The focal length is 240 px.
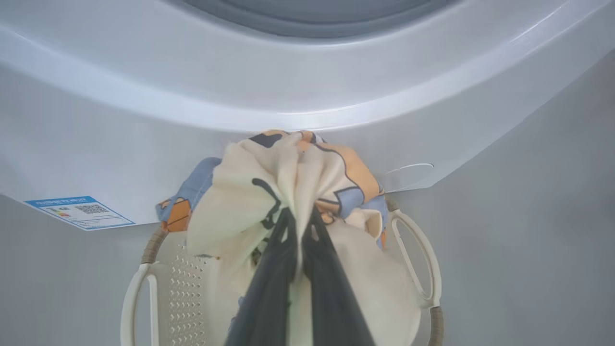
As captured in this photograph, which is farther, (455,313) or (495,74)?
(455,313)

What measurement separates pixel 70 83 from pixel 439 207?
523 millimetres

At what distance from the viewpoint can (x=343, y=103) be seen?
0.716 feet

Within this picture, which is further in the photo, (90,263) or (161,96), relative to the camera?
(90,263)

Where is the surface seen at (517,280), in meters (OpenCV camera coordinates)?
(0.371, 0.198, 0.401)

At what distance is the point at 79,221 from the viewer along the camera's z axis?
11.50 inches

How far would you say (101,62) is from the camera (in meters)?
0.139

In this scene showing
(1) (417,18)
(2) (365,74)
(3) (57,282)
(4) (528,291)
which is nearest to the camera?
(1) (417,18)

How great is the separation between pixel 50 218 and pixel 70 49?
1.189 feet

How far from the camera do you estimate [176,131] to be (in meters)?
0.185

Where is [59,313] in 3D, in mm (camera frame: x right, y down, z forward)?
(-321, 191, 291)

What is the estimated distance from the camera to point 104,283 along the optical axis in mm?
317

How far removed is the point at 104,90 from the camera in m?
0.147

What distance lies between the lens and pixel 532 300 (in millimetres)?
385

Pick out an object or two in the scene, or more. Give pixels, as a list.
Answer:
- cream-sided garment (240, 212)

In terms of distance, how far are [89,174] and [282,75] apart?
0.649 feet

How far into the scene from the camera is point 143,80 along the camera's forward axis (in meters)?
0.155

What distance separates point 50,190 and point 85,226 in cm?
11.4
